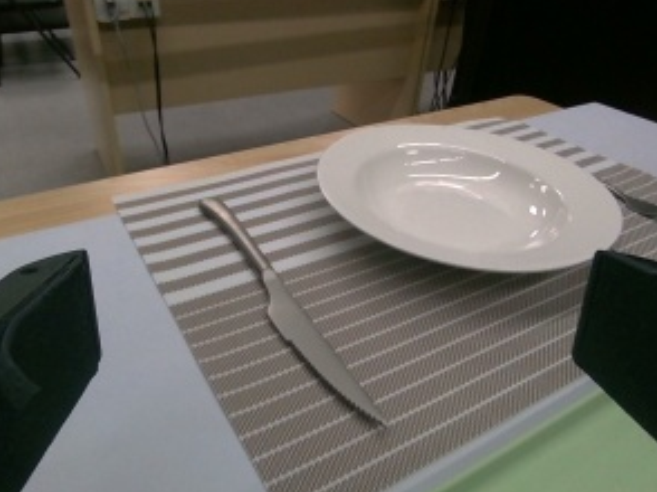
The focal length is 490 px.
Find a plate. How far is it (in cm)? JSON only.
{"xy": [470, 197], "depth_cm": 39.9}
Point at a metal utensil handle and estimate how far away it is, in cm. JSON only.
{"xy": [213, 206], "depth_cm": 37.4}
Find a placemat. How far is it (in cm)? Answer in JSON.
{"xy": [450, 336], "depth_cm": 28.1}
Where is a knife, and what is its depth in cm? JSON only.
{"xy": [291, 320], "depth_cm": 28.5}
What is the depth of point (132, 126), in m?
2.31
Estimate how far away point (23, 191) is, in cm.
176.8
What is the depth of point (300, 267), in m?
0.33
